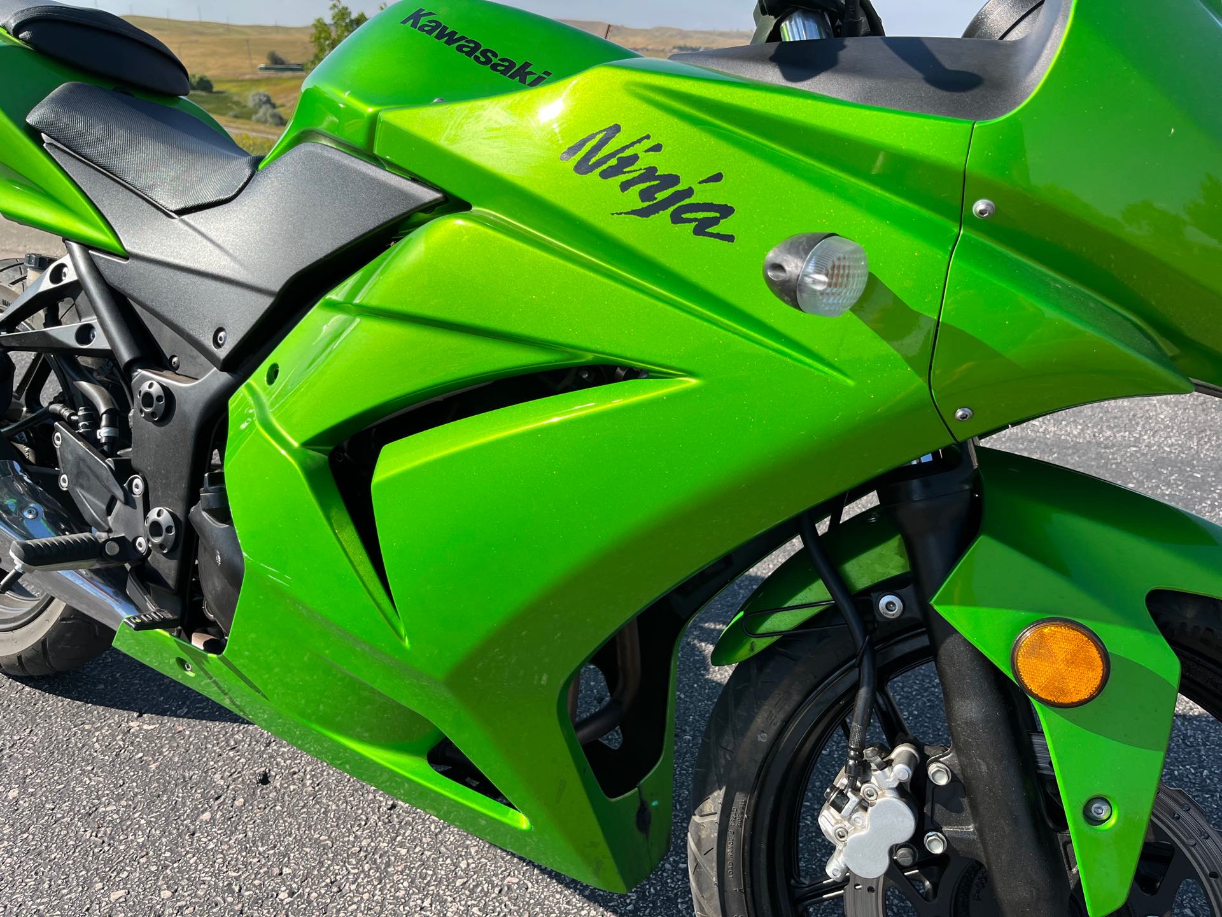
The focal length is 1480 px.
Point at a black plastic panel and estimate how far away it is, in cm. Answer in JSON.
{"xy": [248, 242], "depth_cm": 143.2}
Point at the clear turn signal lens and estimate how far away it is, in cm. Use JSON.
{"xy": [832, 277], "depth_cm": 108.6}
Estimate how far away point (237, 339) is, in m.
1.45
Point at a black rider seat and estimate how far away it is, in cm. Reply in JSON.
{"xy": [146, 147], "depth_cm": 163.2}
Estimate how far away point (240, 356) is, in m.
1.47
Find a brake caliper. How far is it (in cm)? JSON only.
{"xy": [870, 814], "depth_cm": 124.9}
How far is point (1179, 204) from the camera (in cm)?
107.9
